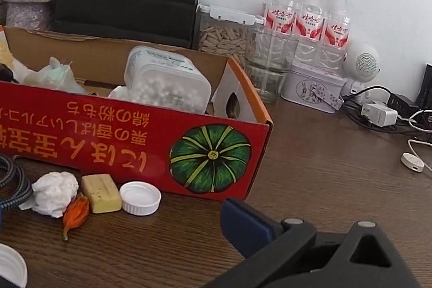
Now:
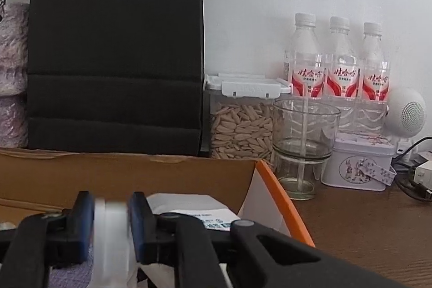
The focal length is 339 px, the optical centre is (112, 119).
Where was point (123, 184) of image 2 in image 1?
hidden
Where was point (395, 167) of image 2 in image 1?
[346, 100]
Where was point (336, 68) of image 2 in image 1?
[304, 14]
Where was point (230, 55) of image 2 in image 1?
out of view
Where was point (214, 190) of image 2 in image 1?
hidden
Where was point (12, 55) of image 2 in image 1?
out of view
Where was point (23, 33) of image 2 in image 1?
out of view
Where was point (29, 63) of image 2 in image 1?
out of view
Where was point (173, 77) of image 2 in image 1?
out of view
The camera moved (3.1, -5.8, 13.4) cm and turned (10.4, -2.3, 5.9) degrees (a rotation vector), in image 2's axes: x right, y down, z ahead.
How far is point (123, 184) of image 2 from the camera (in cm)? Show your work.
Same point in image 1: hidden, so can't triangulate
Depth by eye ≈ 31.8 cm
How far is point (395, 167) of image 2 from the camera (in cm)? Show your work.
Same point in image 1: (346, 100)
Lens distortion: too large to triangulate
Depth by eye ≈ 38.2 cm
